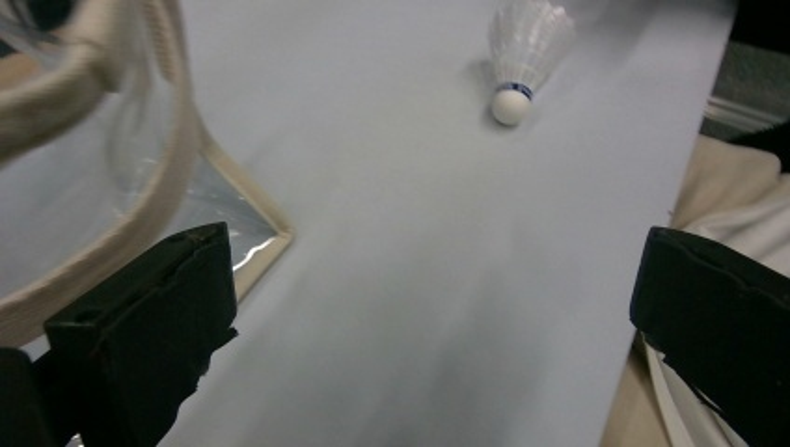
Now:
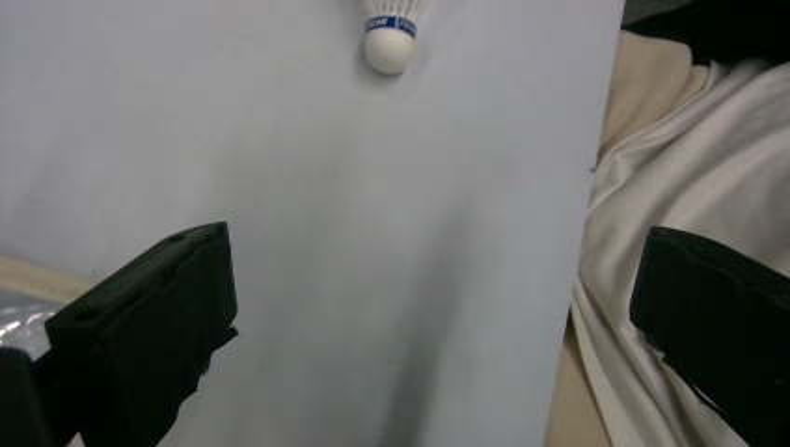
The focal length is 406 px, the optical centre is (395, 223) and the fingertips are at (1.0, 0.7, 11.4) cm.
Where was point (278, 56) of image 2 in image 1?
[427, 103]
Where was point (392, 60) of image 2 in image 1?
[511, 114]
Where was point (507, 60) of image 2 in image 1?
[602, 127]
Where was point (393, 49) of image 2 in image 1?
[513, 106]
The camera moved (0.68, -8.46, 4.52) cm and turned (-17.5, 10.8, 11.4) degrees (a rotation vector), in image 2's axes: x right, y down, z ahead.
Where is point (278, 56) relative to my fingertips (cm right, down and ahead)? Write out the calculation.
Match in image 1: (427, 103)
Lens distortion: small
Corrected for the turn = (427, 103) rotated by (17.5, -10.8, -11.4) degrees = (307, -49)
Parallax in y = -49 - 56 = -105 px
Pixels from centre = -49 - 223 = -272 px
Depth = (focal length * move down - pixels from centre * move ahead) / parallax = (406 * (-8.46) - (-272) * 4.52) / (-105) = (-3434.76 - (-1229.44)) / (-105) = -2205.32 / (-105) = 21.0 cm
Right of the camera = (x - centre x) * depth / focal length = (278 - 395) * 21.0 / 406 = -6.1 cm
Down from the camera = (y - centre y) * depth / focal length = (56 - 223) * 21.0 / 406 = -8.6 cm
Offset = (right, down, depth) - fingertips = (-6.1, -8.6, 21.0) - (1.0, 0.7, 11.4) = (-7.1, -9.3, 9.6) cm
Would the fingertips close on that exact spot? no
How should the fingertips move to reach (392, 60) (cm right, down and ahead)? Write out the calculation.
Match in image 1: (511, 114)
Lens distortion: small
Corrected for the turn = (511, 114) rotated by (17.5, -10.8, -11.4) degrees = (403, -46)
Parallax in y = -46 - 60 = -106 px
Pixels from centre = -46 - 223 = -269 px
Depth = (focal length * move down - pixels from centre * move ahead) / parallax = (406 * (-8.46) - (-269) * 4.52) / (-106) = (-3434.76 - (-1215.88)) / (-106) = -2218.88 / (-106) = 20.9 cm
Right of the camera = (x - centre x) * depth / focal length = (392 - 395) * 20.9 / 406 = -0.2 cm
Down from the camera = (y - centre y) * depth / focal length = (60 - 223) * 20.9 / 406 = -8.4 cm
Offset = (right, down, depth) - fingertips = (-0.2, -8.4, 20.9) - (1.0, 0.7, 11.4) = (-1.2, -9.1, 9.5) cm
Would the fingertips close on that exact spot? no
